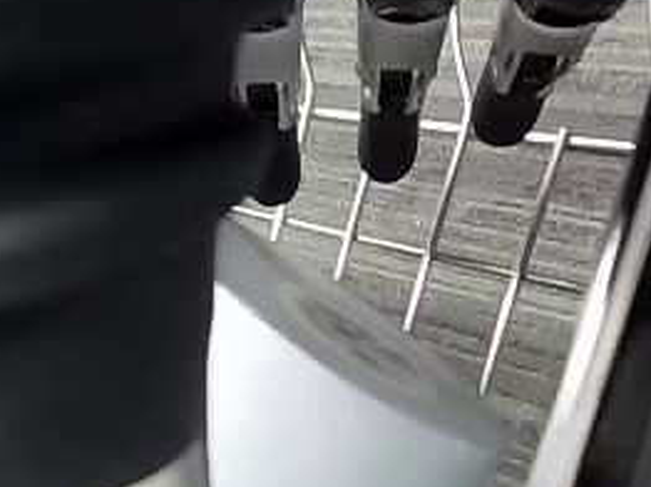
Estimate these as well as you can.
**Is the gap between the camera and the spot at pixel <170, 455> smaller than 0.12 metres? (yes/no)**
yes

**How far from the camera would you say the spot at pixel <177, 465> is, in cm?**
6.8 centimetres

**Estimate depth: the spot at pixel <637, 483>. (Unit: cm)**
12.5 centimetres

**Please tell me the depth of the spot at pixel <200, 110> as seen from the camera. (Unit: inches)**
2.2 inches

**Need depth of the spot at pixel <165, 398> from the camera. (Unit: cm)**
6.4 centimetres

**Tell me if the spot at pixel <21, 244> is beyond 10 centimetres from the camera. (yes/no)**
no

